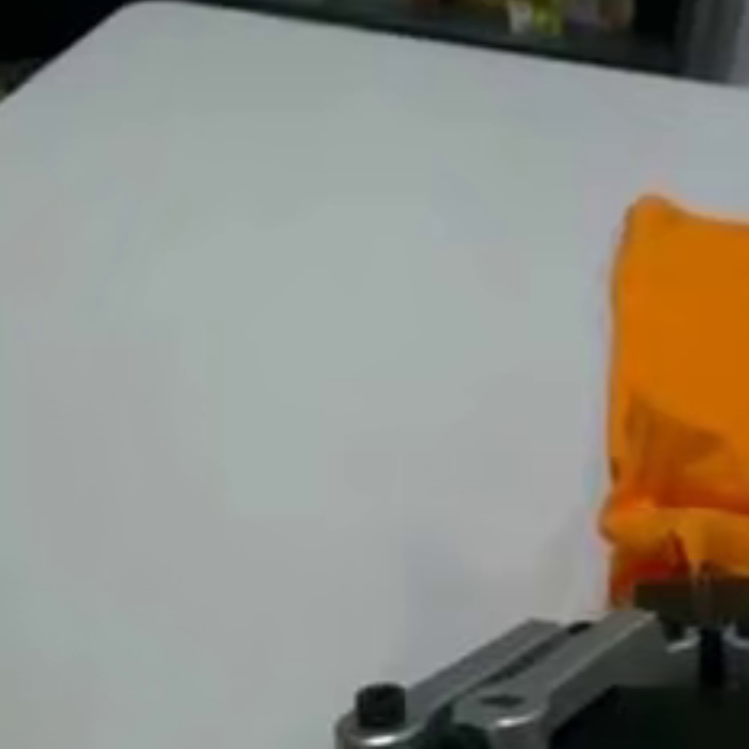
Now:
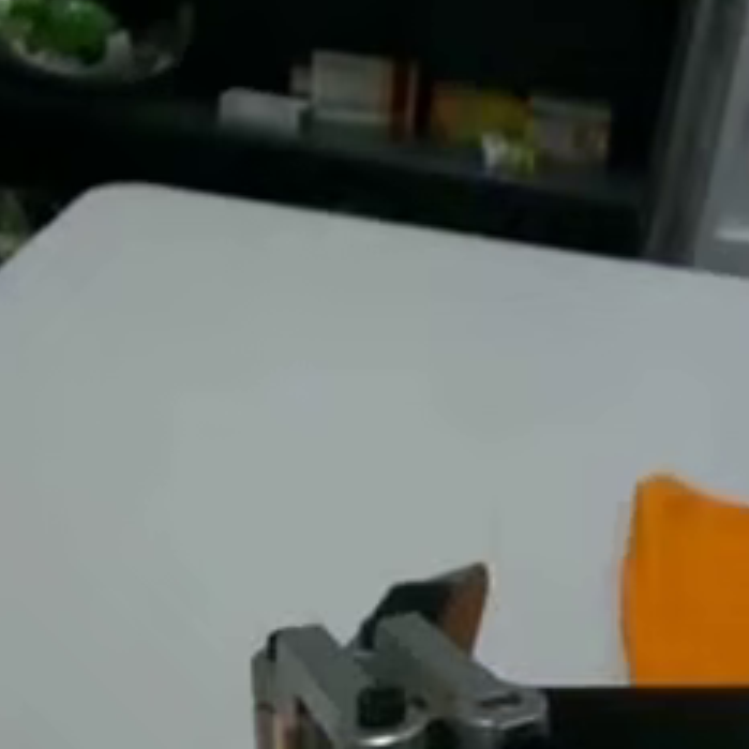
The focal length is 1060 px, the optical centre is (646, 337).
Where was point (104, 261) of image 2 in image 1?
[146, 66]
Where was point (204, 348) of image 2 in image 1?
[243, 137]
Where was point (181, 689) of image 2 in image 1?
[237, 391]
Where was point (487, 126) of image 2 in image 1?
out of view
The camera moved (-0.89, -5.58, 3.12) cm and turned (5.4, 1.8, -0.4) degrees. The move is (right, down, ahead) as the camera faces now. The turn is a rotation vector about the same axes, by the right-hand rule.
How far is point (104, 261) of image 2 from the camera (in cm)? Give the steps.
In image 1: (146, 66)
Lens distortion: small
Without the rotation = (146, 66) rotated by (-5.4, -1.8, 0.4) degrees = (117, 163)
Disparity in y = 163 - 261 = -98 px
Pixels from centre = 163 - 337 = -174 px
Depth = (focal length × move down - pixels from centre × move ahead) / disparity = (1060 × (-5.58) - (-174) × 3.12) / (-98) = (-5914.8 - (-542.88)) / (-98) = -5371.92 / (-98) = 54.8 cm
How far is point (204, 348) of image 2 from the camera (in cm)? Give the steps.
In image 1: (243, 137)
Lens distortion: small
Without the rotation = (243, 137) rotated by (-5.4, -1.8, 0.4) degrees = (211, 234)
Disparity in y = 234 - 348 = -114 px
Pixels from centre = 234 - 337 = -103 px
Depth = (focal length × move down - pixels from centre × move ahead) / disparity = (1060 × (-5.58) - (-103) × 3.12) / (-114) = (-5914.8 - (-321.36)) / (-114) = -5593.44 / (-114) = 49.1 cm
